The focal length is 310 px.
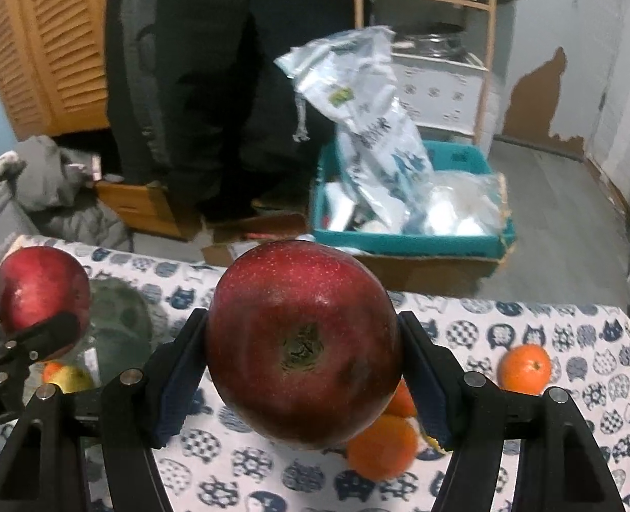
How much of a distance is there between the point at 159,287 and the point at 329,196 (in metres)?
0.348

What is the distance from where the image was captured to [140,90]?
467 millimetres

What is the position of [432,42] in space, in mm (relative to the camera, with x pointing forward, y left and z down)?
(586, -290, -503)

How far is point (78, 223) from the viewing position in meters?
0.778

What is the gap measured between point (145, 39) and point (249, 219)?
530 millimetres

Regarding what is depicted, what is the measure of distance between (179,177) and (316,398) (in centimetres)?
58.6

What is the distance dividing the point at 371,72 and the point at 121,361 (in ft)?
1.962

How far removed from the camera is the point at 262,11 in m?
0.401

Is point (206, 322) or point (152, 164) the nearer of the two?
point (206, 322)

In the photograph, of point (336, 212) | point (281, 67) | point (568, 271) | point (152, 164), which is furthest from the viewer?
point (568, 271)

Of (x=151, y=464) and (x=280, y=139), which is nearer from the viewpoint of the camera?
(x=151, y=464)

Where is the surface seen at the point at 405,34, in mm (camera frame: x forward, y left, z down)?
(616, -232, -541)

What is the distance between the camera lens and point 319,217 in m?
0.508

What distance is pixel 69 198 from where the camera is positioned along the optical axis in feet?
2.338

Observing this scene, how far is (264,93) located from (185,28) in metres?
0.196

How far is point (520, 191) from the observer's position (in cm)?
109.9

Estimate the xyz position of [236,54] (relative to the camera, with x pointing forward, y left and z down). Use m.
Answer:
(0.433, 0.129, -0.333)

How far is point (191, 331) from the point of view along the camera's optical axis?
92 millimetres

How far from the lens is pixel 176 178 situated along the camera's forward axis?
0.566 m

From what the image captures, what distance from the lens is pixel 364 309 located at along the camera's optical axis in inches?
3.34

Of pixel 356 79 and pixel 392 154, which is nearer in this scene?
pixel 356 79

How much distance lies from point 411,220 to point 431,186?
67 millimetres

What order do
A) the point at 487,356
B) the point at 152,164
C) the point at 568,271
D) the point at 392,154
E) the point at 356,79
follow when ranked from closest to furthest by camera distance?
the point at 487,356
the point at 356,79
the point at 392,154
the point at 152,164
the point at 568,271
